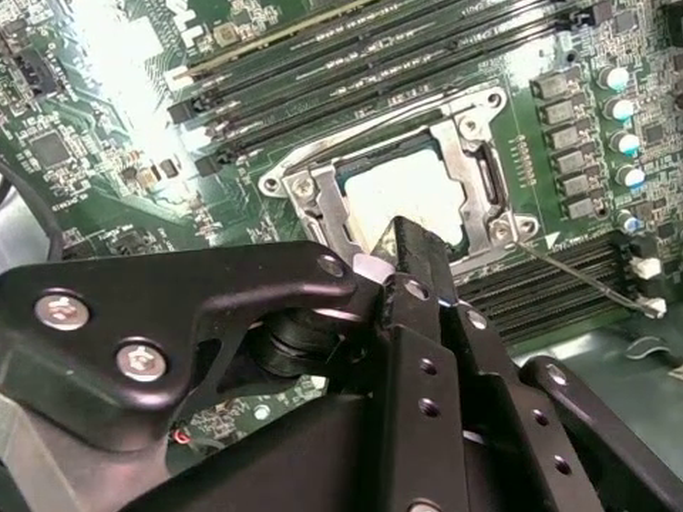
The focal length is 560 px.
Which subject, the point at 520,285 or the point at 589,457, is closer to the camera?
the point at 589,457

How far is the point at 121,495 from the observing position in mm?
65

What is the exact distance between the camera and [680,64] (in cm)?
21.6

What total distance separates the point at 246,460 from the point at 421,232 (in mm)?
105

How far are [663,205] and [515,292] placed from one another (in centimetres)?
7.4

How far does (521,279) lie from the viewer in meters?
0.252

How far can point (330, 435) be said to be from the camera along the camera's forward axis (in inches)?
3.10

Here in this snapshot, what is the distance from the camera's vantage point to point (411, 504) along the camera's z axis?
0.064 m

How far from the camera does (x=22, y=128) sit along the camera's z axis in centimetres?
22.8

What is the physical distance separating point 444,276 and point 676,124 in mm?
149

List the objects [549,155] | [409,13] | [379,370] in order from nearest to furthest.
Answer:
1. [379,370]
2. [409,13]
3. [549,155]

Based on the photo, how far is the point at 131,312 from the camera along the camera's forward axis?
78 mm

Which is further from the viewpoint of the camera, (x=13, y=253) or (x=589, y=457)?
(x=13, y=253)

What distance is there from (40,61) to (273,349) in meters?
0.174

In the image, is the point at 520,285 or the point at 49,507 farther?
the point at 520,285

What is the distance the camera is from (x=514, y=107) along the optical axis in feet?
0.732

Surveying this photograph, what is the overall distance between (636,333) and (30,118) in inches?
10.81

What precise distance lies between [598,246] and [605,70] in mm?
74

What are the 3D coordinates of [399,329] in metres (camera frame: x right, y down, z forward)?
(0.011, 0.013, 0.102)

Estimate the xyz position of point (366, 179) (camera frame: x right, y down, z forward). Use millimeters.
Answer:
(10, -30, 227)

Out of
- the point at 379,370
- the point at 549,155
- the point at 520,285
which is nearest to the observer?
the point at 379,370

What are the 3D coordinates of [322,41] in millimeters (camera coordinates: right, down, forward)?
(-7, -79, 213)

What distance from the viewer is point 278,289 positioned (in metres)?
0.100
